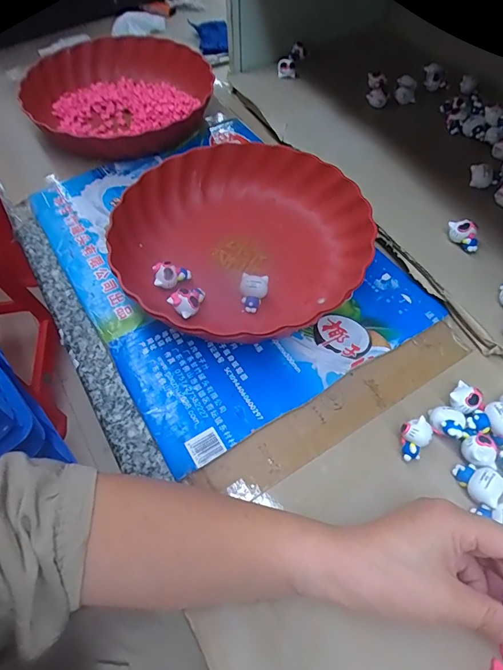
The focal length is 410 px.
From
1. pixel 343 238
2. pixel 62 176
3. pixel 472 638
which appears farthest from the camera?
pixel 62 176

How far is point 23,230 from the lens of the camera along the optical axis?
1.569 feet

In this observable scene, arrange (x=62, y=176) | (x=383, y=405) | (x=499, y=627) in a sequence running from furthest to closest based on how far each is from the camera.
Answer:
(x=62, y=176)
(x=383, y=405)
(x=499, y=627)

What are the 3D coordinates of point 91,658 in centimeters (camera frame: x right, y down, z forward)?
(-14.1, 28.6, 36.6)

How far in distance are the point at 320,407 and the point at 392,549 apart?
0.130 m

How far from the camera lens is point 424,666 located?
0.825ft

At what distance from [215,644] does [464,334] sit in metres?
0.323

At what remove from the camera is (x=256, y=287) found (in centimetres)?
37.9

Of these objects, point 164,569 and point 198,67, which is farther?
point 198,67

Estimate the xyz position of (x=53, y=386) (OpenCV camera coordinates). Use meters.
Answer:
(-0.539, 0.139, 1.129)

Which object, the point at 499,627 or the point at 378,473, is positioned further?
the point at 378,473

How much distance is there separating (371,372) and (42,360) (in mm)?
967

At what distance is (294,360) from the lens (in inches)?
14.53

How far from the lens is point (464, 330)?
389 millimetres

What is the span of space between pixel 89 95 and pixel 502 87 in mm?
576

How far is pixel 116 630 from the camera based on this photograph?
0.382 metres

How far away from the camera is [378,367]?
1.204 feet

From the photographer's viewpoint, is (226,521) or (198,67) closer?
(226,521)

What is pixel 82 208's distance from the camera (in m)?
0.487

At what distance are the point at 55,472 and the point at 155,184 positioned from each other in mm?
302

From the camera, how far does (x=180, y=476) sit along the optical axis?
0.317 meters

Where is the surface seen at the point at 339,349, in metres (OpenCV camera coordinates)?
(0.080, 0.013, 0.375)

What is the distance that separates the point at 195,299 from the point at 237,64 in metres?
0.444
